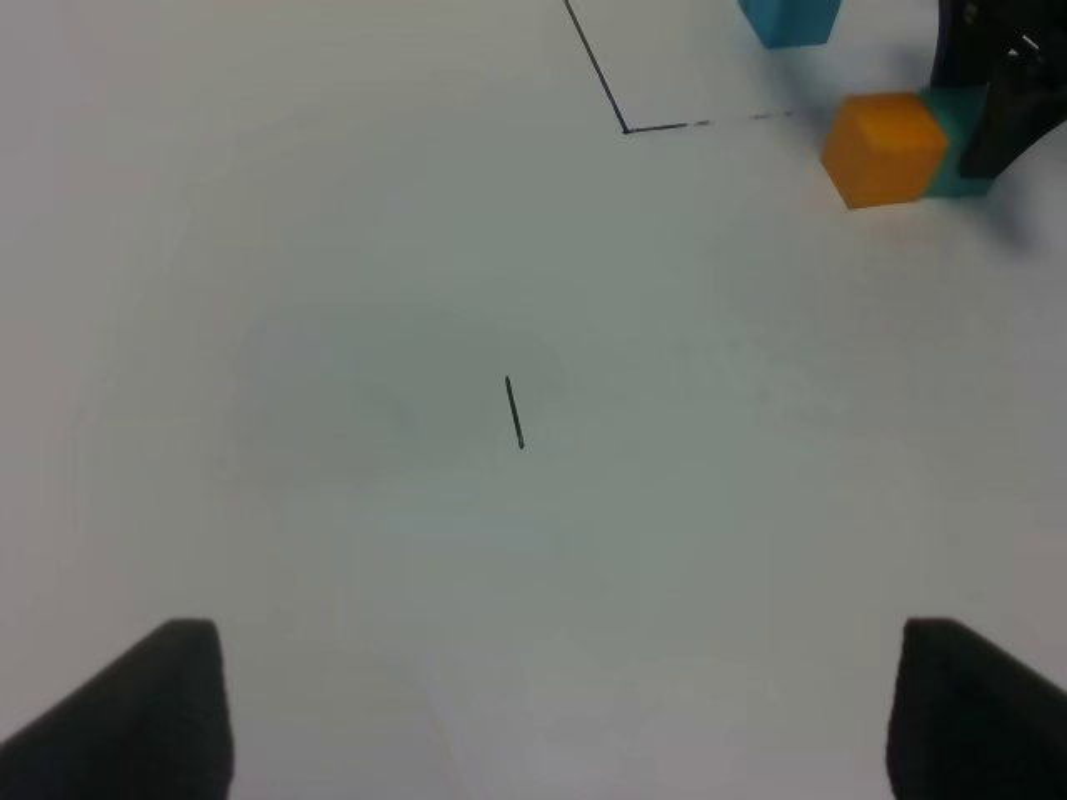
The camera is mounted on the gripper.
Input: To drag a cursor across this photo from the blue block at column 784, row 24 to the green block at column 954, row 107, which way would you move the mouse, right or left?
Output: Right
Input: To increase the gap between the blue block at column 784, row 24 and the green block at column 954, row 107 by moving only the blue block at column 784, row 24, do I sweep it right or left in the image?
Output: Left
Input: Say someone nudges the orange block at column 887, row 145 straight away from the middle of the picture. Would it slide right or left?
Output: Right
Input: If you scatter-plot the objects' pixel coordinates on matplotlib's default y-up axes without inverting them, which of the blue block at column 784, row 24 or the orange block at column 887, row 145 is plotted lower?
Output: The blue block
